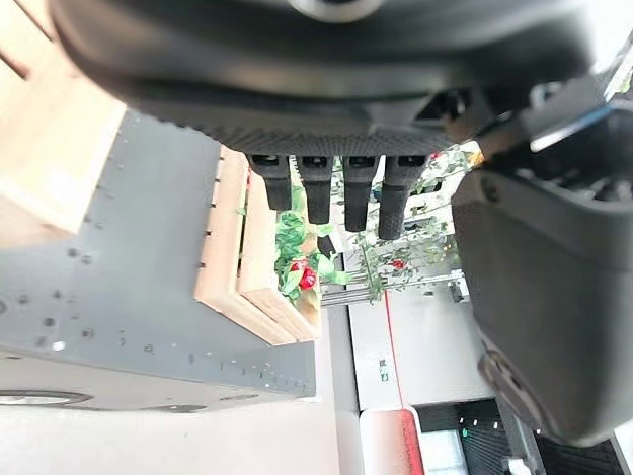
How far from the camera would you say the surface at [503, 161] is? Answer: 63 mm.
What's the depth of the surface at [223, 162] in this frame? Answer: 691 mm.
What depth would a depth sensor at the camera report for the surface at [535, 339]? Answer: 66 mm.
The surface at [76, 397] from the surface at [535, 339], distance? Answer: 578 mm.
